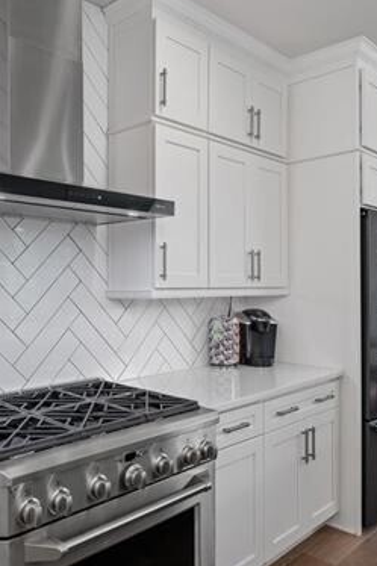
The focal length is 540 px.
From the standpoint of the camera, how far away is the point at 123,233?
99.3 inches

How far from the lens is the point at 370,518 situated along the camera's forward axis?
2.96 metres

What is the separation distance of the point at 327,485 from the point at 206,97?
2.11m

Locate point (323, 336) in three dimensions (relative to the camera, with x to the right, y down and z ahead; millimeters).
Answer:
(767, 314, 3121)

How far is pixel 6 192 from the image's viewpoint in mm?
1621

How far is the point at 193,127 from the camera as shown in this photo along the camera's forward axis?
2609 mm

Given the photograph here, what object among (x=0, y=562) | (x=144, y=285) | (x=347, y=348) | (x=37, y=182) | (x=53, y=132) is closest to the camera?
(x=0, y=562)

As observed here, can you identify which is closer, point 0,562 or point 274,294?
point 0,562

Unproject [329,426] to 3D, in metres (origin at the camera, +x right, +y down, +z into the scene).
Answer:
(0.76, 0.78, 2.90)

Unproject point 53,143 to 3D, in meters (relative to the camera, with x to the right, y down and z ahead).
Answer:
(-0.51, -0.52, 2.03)

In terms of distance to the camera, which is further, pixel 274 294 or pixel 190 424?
pixel 274 294

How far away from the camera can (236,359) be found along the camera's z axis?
10.2 ft

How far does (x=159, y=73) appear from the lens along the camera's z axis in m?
2.45

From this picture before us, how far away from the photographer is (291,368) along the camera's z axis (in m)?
3.06

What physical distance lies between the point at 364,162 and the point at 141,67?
1.34 metres

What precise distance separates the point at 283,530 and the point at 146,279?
1.37 m

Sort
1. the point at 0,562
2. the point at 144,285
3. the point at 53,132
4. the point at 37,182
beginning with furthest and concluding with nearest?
the point at 144,285 > the point at 53,132 > the point at 37,182 > the point at 0,562

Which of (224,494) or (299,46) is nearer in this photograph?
(224,494)

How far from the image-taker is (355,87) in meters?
3.06

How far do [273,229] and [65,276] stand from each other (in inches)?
52.2

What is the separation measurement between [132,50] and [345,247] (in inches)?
59.3

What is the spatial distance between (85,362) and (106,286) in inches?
15.0

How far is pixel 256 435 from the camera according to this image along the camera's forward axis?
2.34 meters
